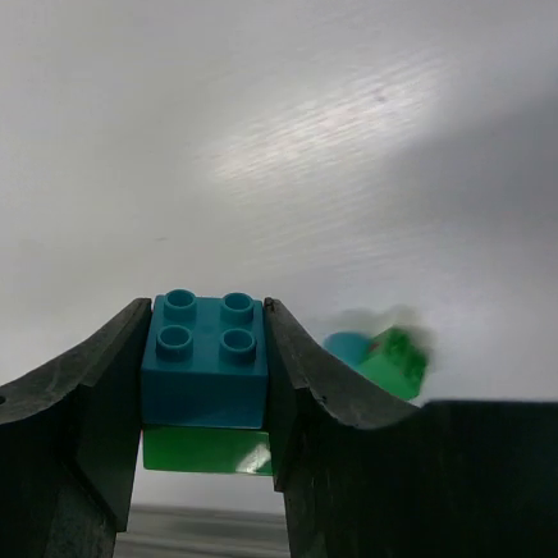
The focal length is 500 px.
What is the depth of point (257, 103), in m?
0.29
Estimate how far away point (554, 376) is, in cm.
26.4
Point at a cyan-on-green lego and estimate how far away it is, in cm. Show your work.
Location: (396, 364)
Endpoints: (370, 346), (423, 376)
Apparent size = √((423 − 370)² + (376 − 346)²) = 61 px
True size ≈ 3.4 cm
Distance from the camera = focal length × true size / apparent size = 500 × 3.4 / 61 = 27.9 cm
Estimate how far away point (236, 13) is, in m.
0.28
